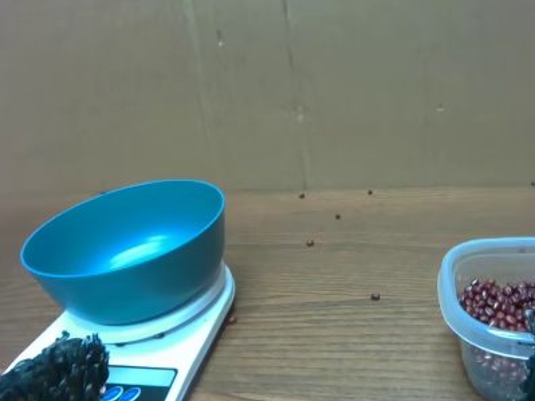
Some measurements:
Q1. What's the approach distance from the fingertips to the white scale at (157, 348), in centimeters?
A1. 19.1 centimeters or so.

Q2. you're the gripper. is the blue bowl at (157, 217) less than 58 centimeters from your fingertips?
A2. yes

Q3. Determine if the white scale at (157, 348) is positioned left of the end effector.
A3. yes

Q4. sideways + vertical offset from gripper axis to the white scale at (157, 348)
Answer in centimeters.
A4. It's 12.9 centimeters left and 17.5 centimeters down in the gripper's frame.

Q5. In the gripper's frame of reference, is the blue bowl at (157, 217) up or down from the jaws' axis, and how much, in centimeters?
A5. For the arm to point straight at the blue bowl at (157, 217), its up/down shift in the gripper's frame is 13.0 centimeters down.

